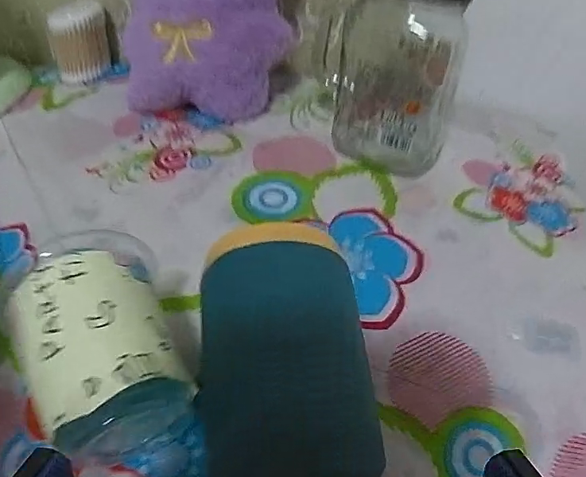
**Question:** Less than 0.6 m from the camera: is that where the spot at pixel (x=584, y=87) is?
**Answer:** yes

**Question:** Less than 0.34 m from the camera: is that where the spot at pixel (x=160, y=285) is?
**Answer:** yes

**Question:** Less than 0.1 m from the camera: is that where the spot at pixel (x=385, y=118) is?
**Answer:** no

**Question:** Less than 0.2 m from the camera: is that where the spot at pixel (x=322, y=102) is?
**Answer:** no

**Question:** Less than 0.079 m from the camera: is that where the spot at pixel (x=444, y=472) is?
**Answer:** no

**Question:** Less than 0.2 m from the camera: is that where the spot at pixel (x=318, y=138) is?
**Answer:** no

